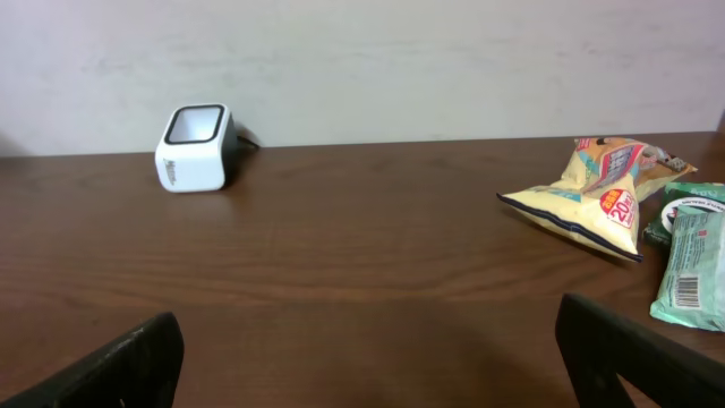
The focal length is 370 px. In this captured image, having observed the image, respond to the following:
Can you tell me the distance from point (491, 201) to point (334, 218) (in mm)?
191

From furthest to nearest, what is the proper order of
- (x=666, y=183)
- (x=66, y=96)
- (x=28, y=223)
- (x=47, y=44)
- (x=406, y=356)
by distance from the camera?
1. (x=66, y=96)
2. (x=47, y=44)
3. (x=28, y=223)
4. (x=666, y=183)
5. (x=406, y=356)

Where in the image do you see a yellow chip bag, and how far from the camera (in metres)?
[583, 198], 0.347 metres

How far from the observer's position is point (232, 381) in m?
0.264

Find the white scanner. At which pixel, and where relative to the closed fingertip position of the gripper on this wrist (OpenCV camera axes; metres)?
(195, 147), offset (-0.208, -0.104, 0.372)

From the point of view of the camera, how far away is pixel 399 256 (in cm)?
37.0

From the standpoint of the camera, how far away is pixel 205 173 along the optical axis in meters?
0.476

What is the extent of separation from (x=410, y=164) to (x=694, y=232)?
324mm

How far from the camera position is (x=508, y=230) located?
39.8 centimetres

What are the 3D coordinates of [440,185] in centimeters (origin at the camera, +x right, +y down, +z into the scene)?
(10.7, -2.3, 48.7)

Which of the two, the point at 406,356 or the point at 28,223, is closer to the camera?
the point at 406,356

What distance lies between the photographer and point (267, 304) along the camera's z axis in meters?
0.325

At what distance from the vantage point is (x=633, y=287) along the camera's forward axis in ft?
1.047

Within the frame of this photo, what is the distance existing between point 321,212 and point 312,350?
0.194 m

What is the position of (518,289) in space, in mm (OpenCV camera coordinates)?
(141, 77, 325)

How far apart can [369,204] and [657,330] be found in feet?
0.969

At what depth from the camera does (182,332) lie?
90 millimetres

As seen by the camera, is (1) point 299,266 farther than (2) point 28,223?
No

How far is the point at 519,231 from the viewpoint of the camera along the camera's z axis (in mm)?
395
